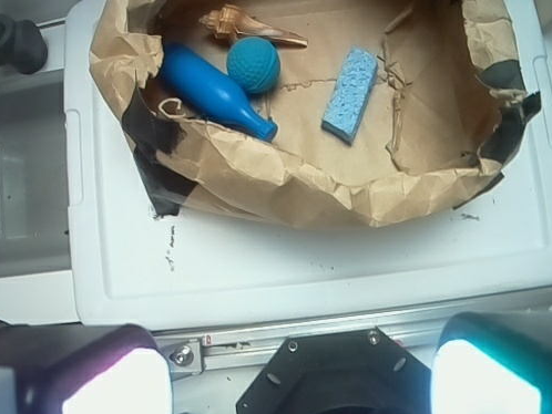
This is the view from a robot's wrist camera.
Tell me whether the white lid at [318, 257] is closer to the camera than the paper bin at [286, 185].
=> no
How far away from the viewer does pixel [297, 55] sit?
=> Approximately 30.6 centimeters.
How far away does pixel [345, 247] sit from the point where this was shot?
=> Around 29.3 centimeters.
What's the depth to pixel [451, 261]?
=> I'd say 28.6 centimeters.
